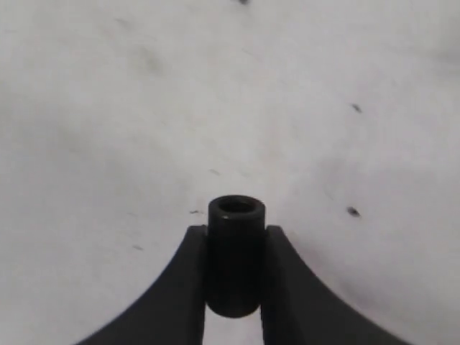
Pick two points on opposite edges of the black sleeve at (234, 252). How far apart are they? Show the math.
Actual size ≈ 3.8 cm
Endpoints: (231, 318), (238, 195)
Apparent size = √((238 − 231)² + (318 − 195)²) = 123 px
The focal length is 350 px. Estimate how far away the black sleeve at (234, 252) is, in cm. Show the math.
Distance = focal length × actual size ÷ apparent size = 350 × 3.8 ÷ 123 = 10.8 cm
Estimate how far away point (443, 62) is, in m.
0.178
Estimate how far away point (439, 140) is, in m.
0.173
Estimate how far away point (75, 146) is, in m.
0.252
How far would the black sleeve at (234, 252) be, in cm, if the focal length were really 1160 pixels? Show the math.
Distance = focal length × actual size ÷ apparent size = 1160 × 3.8 ÷ 123 = 35.8 cm
